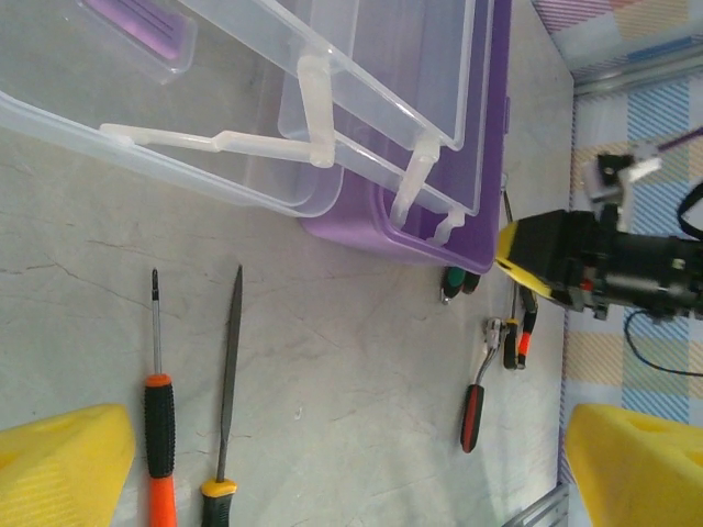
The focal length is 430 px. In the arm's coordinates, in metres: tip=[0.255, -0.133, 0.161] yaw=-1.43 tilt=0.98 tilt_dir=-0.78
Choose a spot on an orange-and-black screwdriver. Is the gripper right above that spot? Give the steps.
Orange-and-black screwdriver: at (159, 423)
Where the gripper would land: (92, 363)
Error right in the image: about 0.027 m
Error up in the image: about -0.029 m
Image right, in the arm's axes = (cos(yaw), sin(yaw)) = (cos(-1.43), sin(-1.43)) = (0.140, -0.990)
Image up, in the arm's axes = (-sin(yaw), cos(yaw)) = (0.990, 0.140)
Move = error right * image right + error up * image up = 0.027 * (0.140, -0.990) + (-0.029) * (0.990, 0.140) = (-0.025, -0.031) m
New position = tip + move = (0.255, -0.133) + (-0.025, -0.031) = (0.230, -0.164) m
Length of the move = sqrt((-0.025)^2 + (-0.031)^2) = 0.040 m
Lined up (within 0.02 m)? 0.040 >= 0.02, so no
